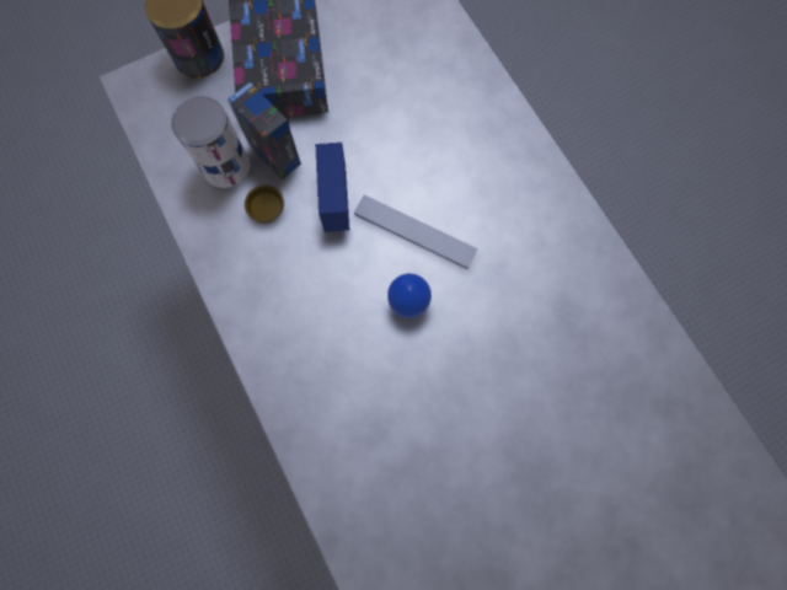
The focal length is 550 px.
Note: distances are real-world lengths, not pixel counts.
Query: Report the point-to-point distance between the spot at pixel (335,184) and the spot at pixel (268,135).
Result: 10 centimetres
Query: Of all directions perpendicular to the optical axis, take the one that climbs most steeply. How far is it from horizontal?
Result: 15 deg
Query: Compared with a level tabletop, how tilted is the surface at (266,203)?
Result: 0 deg
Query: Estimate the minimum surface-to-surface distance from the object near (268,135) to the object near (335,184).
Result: 3 centimetres
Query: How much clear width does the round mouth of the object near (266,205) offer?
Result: 5 centimetres
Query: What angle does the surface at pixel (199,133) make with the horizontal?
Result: 1 deg
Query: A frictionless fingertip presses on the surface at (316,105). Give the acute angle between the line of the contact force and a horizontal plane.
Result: 0 deg
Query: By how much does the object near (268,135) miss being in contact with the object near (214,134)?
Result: 1 centimetre
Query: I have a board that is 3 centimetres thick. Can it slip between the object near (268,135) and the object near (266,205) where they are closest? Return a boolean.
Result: False
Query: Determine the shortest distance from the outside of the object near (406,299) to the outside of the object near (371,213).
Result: 5 centimetres
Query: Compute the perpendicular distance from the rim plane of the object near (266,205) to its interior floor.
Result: 1 centimetre
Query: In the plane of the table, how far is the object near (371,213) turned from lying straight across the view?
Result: 27 deg
